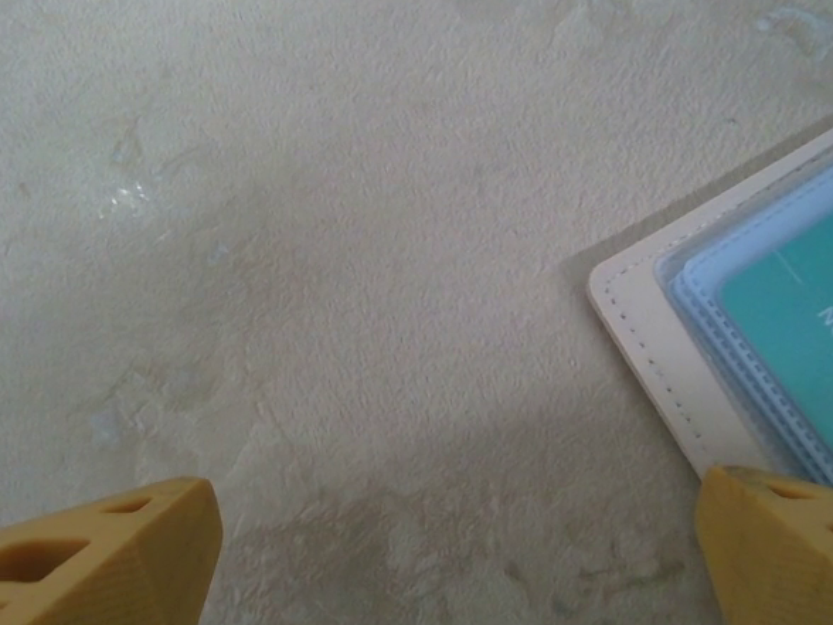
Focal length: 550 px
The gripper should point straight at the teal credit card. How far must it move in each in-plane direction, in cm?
5.9 right, 3.1 up
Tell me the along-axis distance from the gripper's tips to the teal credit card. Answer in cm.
1.0
